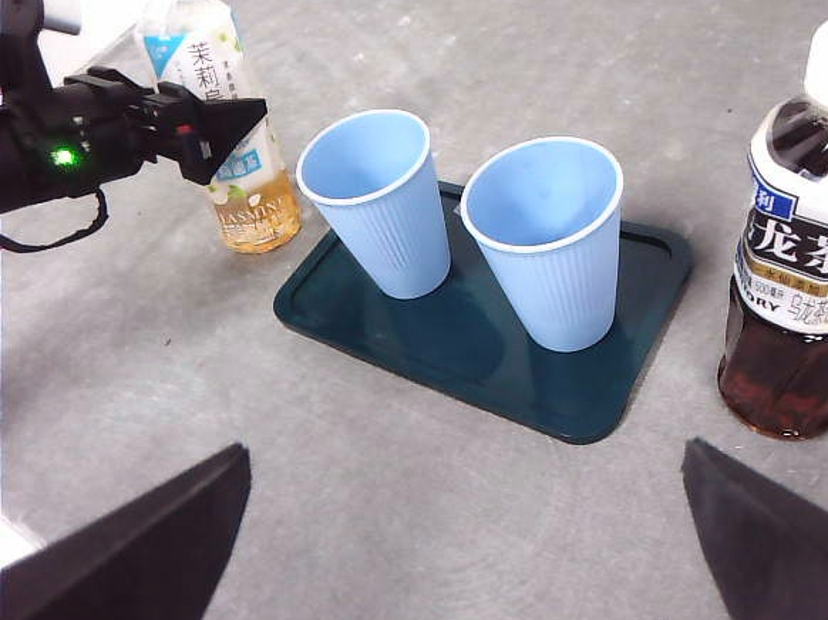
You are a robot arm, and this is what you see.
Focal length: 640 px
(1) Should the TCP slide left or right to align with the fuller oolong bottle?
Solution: right
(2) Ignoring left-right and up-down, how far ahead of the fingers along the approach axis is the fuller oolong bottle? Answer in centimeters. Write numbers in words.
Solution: eleven centimetres
